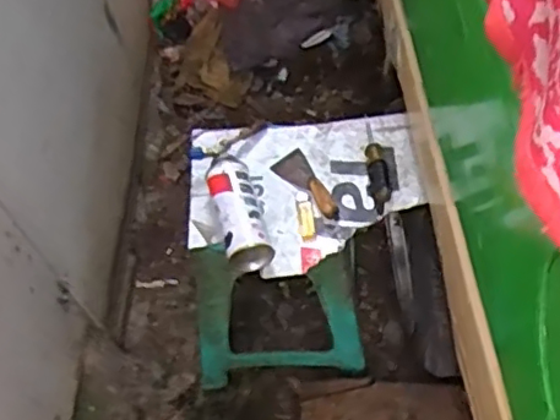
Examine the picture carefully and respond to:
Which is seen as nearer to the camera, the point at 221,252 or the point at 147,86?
the point at 221,252

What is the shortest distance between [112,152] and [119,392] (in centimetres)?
47.2

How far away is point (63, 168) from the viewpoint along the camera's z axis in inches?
48.07

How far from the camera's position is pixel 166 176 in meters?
1.651

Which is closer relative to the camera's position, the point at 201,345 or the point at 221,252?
the point at 221,252

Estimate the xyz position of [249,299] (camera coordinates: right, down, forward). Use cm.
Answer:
(-6.1, 18.6, 149.0)

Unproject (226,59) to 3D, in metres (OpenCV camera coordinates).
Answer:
(-0.127, -0.363, 1.772)

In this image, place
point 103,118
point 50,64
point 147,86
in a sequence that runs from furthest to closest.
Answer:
1. point 147,86
2. point 103,118
3. point 50,64

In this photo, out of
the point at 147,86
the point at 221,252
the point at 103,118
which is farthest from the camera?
the point at 147,86

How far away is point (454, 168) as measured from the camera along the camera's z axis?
0.975 metres

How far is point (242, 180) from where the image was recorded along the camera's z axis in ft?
3.502

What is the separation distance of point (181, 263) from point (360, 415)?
1.762 ft

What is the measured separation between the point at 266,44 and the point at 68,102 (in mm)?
620

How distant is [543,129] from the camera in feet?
1.460

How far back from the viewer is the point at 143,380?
146.8 cm

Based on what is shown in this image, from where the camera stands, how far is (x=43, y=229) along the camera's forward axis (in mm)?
1130

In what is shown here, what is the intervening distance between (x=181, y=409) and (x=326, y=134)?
2.124 ft

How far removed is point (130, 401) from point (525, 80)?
1.167 meters

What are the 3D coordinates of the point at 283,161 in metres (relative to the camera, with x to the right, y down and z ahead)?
(0.008, -0.077, 1.144)

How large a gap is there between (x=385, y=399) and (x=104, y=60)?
84.4 cm

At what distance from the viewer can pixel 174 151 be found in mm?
1771

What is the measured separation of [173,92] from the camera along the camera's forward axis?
5.944 feet
